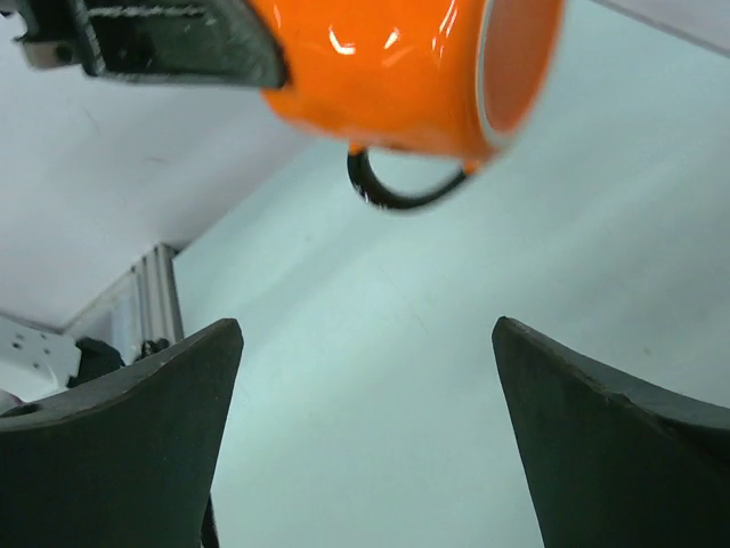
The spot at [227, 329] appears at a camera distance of 5.4 in.
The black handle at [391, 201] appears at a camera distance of 8.1 in.
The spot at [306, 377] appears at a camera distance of 19.9 in.
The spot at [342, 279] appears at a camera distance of 21.4 in.
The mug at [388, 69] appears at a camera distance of 4.9 in.
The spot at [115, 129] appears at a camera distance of 25.0 in.
